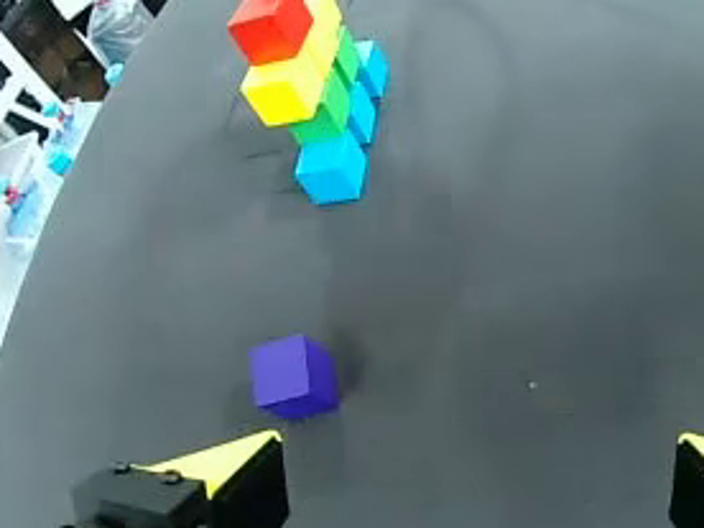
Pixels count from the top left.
What's the camera's distance to pixel 674,353? A rough figure will do.
Answer: about 0.20 m
please estimate depth for pixel 139,419
A rough figure will do.
Answer: about 0.31 m
what is distance of pixel 445,233 to the camera
A rough figure will do.
Answer: about 0.28 m
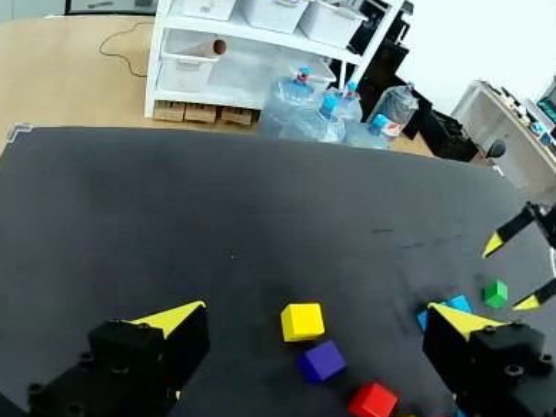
What's the camera's distance to pixel 452,60? A rough figure will do.
Answer: about 2.14 m
please estimate depth for pixel 492,309
A rough figure will do.
Answer: about 0.38 m
what is distance of pixel 303,32 to the camera
A rough figure will do.
Answer: about 1.43 m
